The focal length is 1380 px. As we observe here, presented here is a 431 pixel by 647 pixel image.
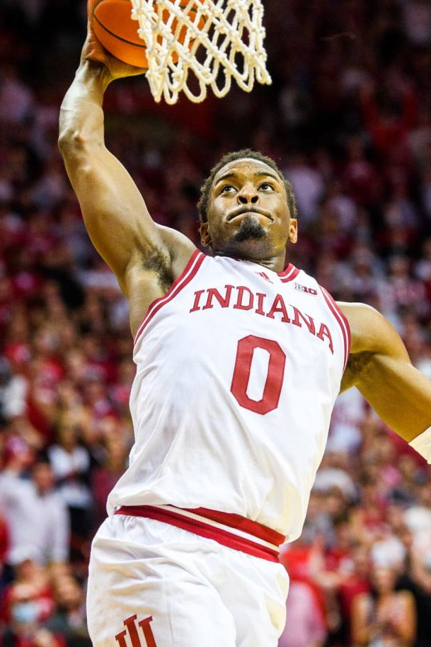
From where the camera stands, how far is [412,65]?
57.7 feet

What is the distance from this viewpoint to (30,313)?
12.0 m

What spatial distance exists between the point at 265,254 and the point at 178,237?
26cm

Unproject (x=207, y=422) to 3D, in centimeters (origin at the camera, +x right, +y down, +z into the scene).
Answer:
(-2, 26, 364)

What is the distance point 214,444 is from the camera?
3636 mm

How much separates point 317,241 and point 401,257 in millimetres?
900

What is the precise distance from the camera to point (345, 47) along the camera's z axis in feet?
57.1

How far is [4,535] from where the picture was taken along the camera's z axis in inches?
373

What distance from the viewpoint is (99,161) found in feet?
13.2

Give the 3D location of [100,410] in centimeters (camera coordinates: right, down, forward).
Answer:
(-91, 69, 1099)

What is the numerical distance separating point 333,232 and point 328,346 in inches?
421

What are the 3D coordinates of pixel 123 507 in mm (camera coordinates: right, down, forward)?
(-244, 490, 3711)

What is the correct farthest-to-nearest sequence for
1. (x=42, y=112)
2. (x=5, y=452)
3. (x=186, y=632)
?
(x=42, y=112) → (x=5, y=452) → (x=186, y=632)

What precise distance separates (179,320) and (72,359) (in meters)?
7.60

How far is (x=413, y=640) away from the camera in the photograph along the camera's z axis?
30.7ft

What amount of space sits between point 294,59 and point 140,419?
46.3 feet

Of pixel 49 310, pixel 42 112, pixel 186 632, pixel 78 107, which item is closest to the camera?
pixel 186 632

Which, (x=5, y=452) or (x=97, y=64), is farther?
(x=5, y=452)

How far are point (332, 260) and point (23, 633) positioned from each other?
643cm

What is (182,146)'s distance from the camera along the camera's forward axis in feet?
51.5

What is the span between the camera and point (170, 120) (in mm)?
16636

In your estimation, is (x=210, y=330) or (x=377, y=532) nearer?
(x=210, y=330)

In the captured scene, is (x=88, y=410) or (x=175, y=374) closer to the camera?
(x=175, y=374)
